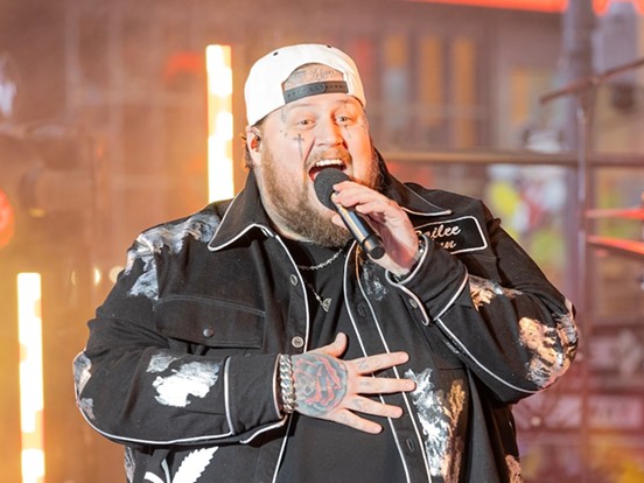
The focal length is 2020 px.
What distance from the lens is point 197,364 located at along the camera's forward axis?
3313 millimetres

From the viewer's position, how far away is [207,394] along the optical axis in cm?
325

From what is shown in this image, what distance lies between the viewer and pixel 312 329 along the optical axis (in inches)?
140

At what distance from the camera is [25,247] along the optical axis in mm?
6718

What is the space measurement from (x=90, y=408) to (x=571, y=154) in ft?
16.0

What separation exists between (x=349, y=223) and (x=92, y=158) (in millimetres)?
3652

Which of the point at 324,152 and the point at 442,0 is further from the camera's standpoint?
the point at 442,0

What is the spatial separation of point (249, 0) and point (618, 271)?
21507mm

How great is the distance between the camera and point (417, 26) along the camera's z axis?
3012cm

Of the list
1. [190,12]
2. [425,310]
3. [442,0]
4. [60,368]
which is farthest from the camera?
[442,0]

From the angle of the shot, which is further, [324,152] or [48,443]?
[48,443]

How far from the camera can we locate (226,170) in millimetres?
5688

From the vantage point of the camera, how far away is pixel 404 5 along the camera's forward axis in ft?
94.7

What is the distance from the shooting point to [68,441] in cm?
660

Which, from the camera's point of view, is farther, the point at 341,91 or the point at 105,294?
the point at 105,294

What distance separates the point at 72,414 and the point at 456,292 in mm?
3551

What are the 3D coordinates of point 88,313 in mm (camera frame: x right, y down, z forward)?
(-768, 236, 6631)

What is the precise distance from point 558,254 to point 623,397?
20.4 metres

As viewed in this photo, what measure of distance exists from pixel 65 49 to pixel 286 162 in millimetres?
4338

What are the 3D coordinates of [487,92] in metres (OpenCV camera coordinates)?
(2.61, -2.35, 31.88)

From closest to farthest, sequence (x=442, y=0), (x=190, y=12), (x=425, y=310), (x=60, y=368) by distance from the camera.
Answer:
(x=425, y=310) < (x=60, y=368) < (x=190, y=12) < (x=442, y=0)

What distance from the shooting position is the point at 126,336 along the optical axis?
3.52 metres

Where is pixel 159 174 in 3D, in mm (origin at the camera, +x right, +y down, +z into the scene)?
(-2269, -935, 28147)
